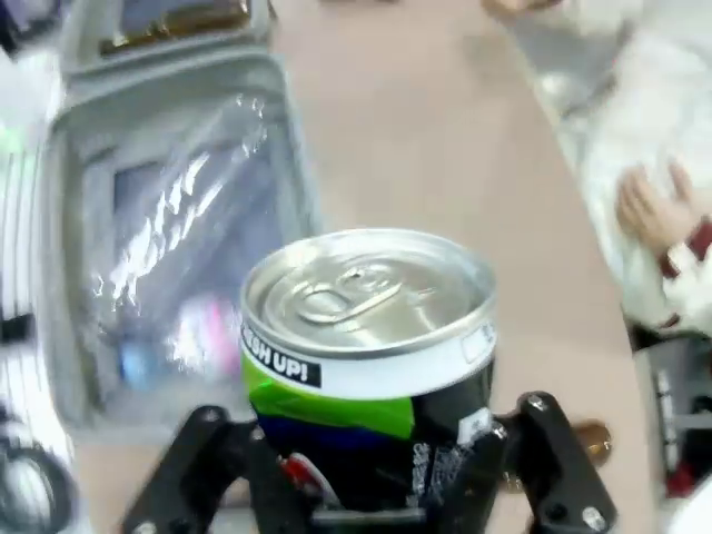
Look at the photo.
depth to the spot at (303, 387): 9cm
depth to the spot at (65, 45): 31cm
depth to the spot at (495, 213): 40cm
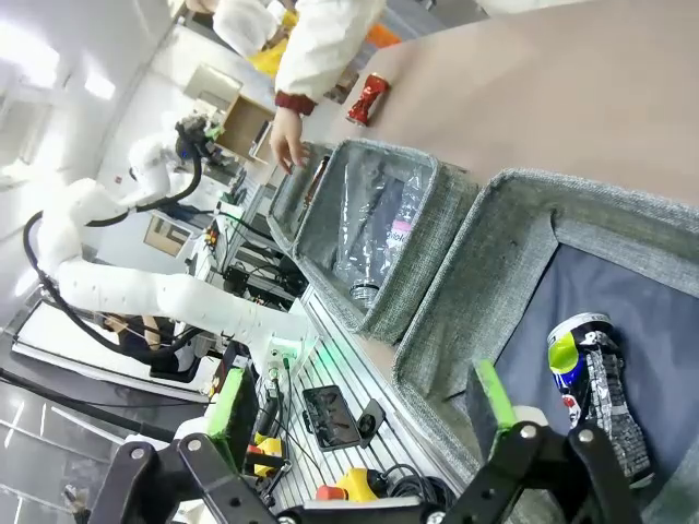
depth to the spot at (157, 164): 99cm
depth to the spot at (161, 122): 442cm
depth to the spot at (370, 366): 76cm
